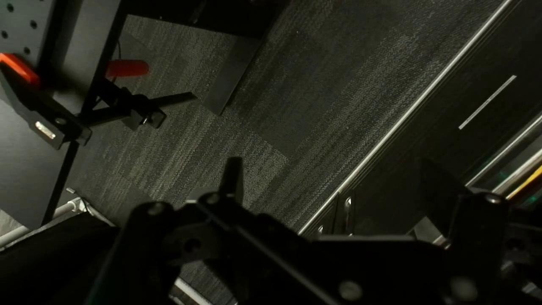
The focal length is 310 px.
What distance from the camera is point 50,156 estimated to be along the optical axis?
35.2 cm

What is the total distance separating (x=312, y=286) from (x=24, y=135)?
1.328 feet

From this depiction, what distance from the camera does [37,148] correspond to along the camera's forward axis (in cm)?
35.2

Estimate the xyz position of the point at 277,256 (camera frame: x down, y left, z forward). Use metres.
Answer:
(0.027, -0.001, 0.080)

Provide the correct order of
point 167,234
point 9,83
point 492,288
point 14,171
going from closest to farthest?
point 492,288, point 167,234, point 9,83, point 14,171

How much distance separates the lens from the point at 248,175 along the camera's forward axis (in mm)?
1271

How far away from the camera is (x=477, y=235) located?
0.09 meters

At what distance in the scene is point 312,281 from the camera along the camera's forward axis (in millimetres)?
70

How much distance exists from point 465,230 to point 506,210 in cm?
3.2

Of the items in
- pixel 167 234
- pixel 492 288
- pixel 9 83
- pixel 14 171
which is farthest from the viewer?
pixel 14 171

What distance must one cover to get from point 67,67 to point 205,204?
294mm

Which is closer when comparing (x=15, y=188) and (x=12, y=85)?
(x=12, y=85)

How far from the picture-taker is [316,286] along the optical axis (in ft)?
0.23

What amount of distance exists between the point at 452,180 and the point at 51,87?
14.59 inches

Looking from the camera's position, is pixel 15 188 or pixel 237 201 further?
pixel 15 188

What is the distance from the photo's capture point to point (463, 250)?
3.16 inches

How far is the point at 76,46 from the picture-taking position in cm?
30.7

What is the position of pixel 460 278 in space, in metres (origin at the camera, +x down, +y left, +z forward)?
(0.028, -0.042, 0.070)

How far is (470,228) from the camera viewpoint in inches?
3.58

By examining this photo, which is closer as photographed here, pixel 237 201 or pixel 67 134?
pixel 237 201

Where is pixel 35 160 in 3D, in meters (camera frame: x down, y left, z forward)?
(0.009, 0.273, 0.358)

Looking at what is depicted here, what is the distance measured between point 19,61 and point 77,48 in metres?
0.06

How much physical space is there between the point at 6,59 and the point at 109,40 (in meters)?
0.10
